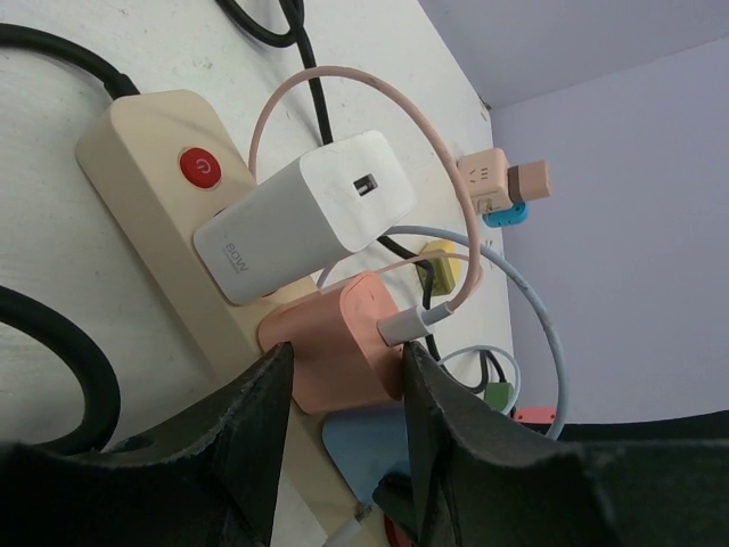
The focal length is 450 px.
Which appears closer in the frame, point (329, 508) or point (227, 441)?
point (227, 441)

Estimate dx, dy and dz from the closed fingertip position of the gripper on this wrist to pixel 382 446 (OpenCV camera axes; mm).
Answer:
(12, 32, 1)

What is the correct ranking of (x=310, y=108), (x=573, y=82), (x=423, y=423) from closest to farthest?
(x=423, y=423) → (x=310, y=108) → (x=573, y=82)

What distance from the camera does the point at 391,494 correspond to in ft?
0.486

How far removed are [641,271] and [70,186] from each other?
723mm

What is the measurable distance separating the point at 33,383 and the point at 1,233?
4.8 cm

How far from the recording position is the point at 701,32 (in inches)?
24.96

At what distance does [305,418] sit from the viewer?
0.161 metres

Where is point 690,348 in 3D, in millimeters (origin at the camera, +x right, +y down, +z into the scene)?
(450, 100, 620)

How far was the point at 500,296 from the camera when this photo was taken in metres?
0.661

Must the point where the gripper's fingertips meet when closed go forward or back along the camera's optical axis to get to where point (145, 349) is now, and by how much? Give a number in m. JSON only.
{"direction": "forward", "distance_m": 0.025}

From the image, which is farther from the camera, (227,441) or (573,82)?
(573,82)

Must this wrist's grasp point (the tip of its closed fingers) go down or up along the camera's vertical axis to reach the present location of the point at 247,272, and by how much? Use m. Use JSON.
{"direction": "up", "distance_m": 0.026}

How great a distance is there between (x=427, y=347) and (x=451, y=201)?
0.191 m

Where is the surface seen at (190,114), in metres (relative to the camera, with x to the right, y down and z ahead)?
(-0.068, -0.061, 0.166)

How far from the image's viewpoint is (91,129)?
0.146 meters

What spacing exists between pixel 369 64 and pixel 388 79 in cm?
3.5

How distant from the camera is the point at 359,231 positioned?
12.6 cm

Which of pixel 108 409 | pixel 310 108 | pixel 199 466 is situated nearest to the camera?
pixel 199 466

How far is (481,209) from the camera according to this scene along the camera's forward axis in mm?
552

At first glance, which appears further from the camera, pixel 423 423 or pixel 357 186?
pixel 357 186

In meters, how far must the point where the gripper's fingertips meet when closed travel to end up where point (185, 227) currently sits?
0.069

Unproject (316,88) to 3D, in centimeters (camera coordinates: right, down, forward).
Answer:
(-3.3, -11.1, 26.0)

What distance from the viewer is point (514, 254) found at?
761 mm

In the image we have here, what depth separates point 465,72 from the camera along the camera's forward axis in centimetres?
69.2

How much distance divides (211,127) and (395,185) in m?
0.080

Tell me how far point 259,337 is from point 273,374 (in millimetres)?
44
